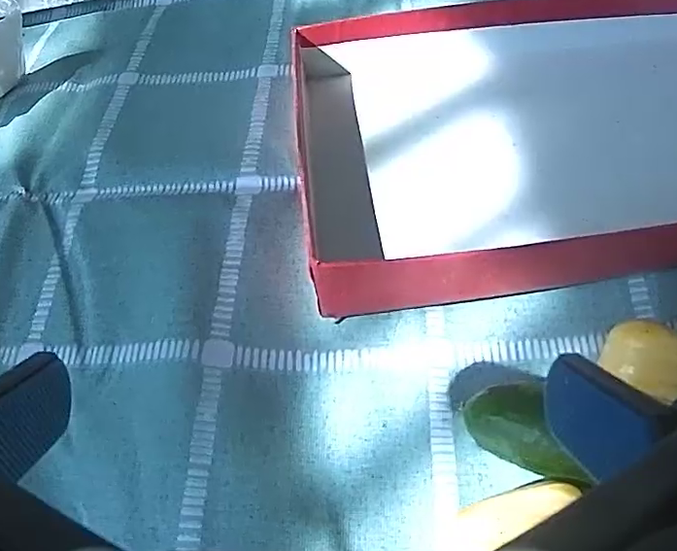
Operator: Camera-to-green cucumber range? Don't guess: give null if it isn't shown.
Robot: 24.0 cm
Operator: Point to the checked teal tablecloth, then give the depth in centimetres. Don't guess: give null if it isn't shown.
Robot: (136, 188), 37.1 cm
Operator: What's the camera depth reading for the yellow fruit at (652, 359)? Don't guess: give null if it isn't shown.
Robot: 23.2 cm
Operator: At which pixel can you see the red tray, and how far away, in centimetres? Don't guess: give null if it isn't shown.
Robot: (612, 246), 27.9 cm
